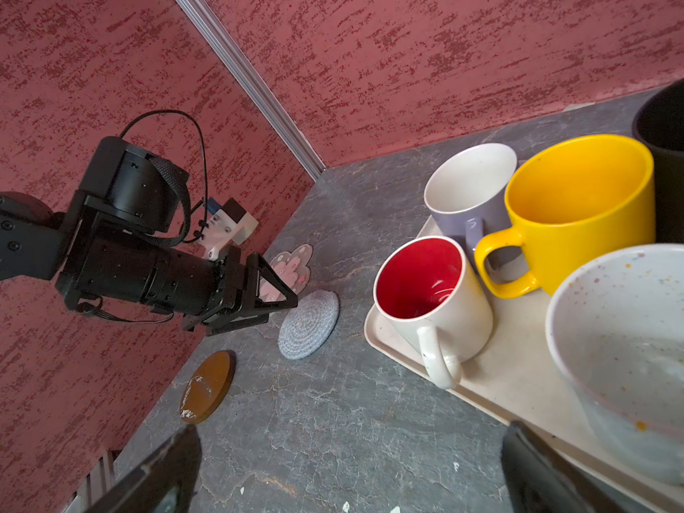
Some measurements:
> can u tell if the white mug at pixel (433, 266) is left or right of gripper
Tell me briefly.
The white mug at pixel (433, 266)? right.
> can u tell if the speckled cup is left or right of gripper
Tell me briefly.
The speckled cup? right.
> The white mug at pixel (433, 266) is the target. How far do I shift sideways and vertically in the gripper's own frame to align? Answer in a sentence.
It's 3.4 inches right and 1.8 inches down.
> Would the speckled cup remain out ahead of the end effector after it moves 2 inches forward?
Yes
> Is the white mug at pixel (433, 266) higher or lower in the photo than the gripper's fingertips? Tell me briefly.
The white mug at pixel (433, 266) is higher in the photo.
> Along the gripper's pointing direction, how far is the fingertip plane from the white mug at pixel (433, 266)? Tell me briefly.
8.0 inches from the fingertips.
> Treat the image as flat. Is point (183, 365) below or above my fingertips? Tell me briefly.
Point (183, 365) appears above the fingertips in the image.
